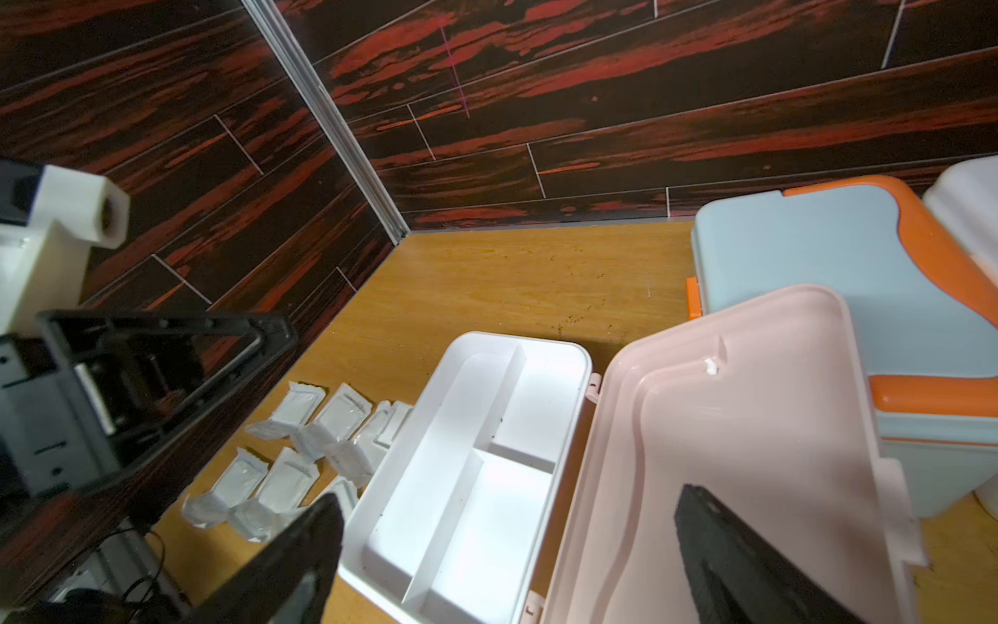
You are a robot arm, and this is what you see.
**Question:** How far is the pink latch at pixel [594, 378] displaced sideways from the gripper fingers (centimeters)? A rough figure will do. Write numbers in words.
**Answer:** Right by seven centimetres

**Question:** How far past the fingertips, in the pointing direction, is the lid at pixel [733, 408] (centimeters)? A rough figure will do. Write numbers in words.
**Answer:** Ten centimetres

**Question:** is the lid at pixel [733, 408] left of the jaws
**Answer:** No

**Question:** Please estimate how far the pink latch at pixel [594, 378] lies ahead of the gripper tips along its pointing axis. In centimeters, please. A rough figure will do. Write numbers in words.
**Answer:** Seventeen centimetres

